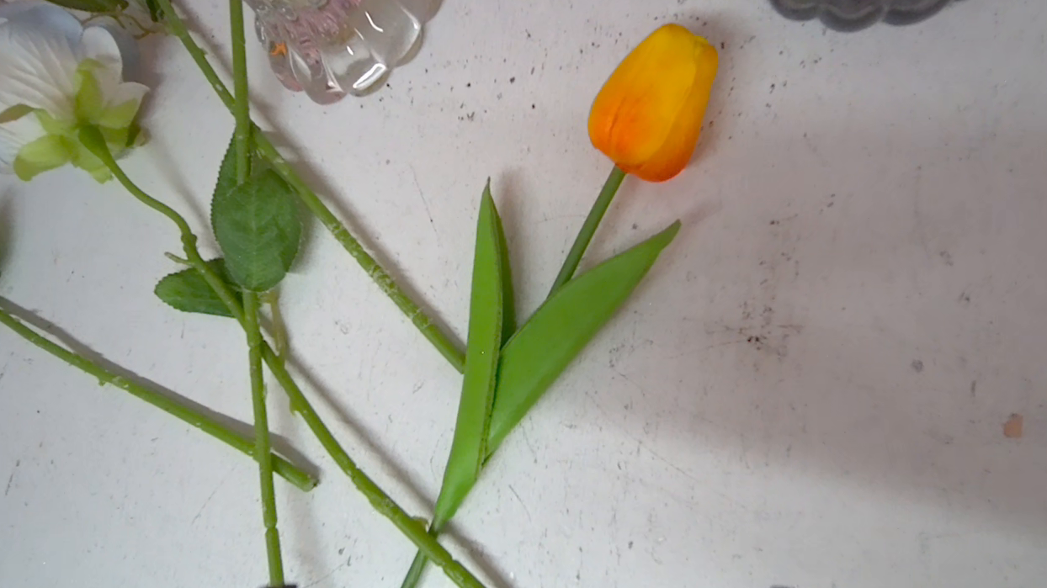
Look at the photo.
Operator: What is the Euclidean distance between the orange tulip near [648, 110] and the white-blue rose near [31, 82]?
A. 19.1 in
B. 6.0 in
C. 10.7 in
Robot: C. 10.7 in
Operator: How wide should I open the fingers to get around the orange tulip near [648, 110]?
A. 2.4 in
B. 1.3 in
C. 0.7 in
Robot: B. 1.3 in
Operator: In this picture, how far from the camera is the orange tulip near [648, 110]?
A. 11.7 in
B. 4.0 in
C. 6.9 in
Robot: C. 6.9 in
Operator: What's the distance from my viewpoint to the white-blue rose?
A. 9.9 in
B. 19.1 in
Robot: A. 9.9 in
